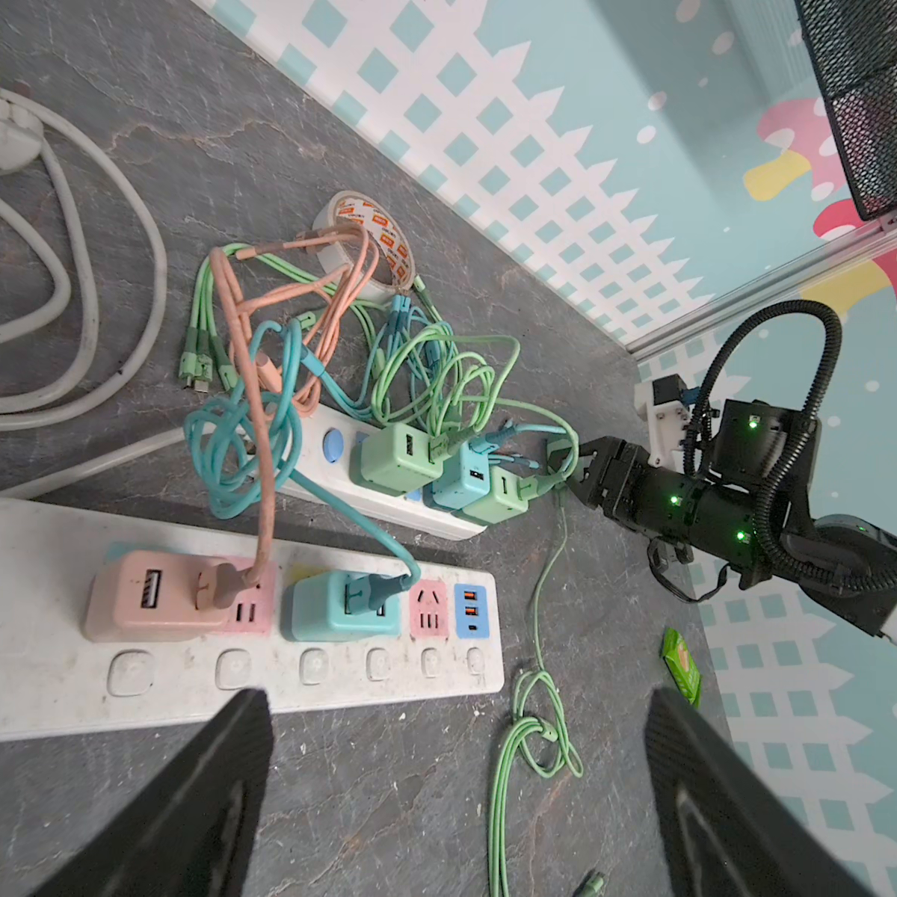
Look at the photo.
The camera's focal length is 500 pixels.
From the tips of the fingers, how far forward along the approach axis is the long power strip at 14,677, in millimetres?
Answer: The long power strip at 14,677: 59 mm.
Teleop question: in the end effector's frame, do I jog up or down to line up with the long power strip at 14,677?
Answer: It's down.
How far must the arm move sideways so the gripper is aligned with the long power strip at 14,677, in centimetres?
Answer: Probably 15.4 cm to the left.
